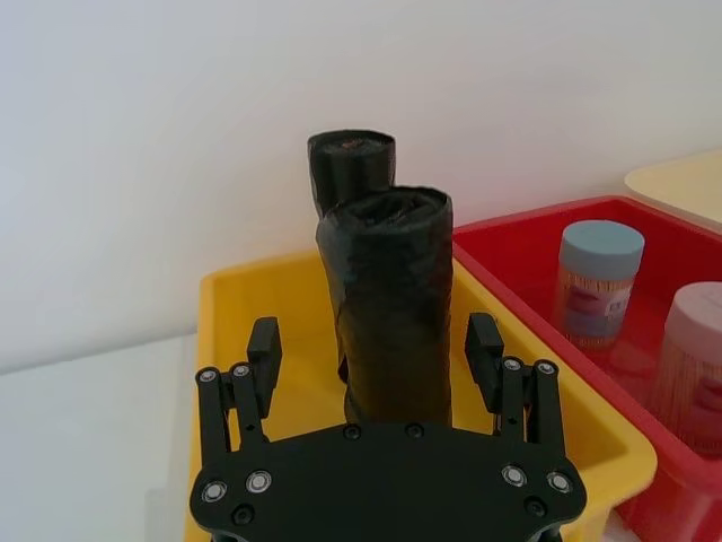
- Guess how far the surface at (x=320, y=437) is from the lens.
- about 12.2 cm
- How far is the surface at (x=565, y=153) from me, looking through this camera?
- about 40.3 cm
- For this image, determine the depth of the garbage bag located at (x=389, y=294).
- about 15.5 cm
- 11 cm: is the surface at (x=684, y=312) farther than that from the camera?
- yes
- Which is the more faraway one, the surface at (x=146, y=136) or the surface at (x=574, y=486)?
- the surface at (x=146, y=136)
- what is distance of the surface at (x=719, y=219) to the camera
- about 32.1 cm
